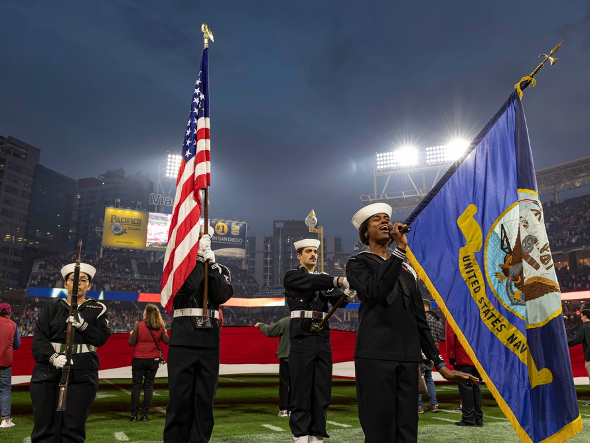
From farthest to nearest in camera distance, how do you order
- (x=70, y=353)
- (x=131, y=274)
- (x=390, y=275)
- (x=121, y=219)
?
(x=131, y=274) > (x=121, y=219) > (x=70, y=353) > (x=390, y=275)

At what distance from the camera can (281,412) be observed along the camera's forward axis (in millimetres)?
9596

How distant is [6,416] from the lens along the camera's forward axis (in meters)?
8.49

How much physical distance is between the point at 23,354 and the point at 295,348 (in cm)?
1254

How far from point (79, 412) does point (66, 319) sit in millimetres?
1032

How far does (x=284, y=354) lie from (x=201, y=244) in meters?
5.01

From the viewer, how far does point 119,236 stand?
182 feet

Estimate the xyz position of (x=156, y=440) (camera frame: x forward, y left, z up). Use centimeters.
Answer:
(711, 200, -317)

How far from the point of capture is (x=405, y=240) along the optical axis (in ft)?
11.6

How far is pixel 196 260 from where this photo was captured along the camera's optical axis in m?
5.67

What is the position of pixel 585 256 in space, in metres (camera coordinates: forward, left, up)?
(42.06, -25.06, -2.98)

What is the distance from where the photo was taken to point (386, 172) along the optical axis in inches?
2050

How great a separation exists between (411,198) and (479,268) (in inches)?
1605

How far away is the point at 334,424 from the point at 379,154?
47.0 metres

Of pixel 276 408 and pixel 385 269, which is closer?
pixel 385 269

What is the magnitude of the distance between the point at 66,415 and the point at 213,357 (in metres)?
1.64

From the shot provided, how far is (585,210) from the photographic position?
47.3m

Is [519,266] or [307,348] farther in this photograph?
[307,348]

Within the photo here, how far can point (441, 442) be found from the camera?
7.01 metres

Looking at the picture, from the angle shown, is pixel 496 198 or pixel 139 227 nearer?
pixel 496 198

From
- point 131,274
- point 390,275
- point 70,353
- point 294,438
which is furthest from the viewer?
point 131,274

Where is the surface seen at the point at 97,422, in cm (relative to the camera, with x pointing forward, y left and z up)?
(881, 353, -359)

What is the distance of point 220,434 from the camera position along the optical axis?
759cm
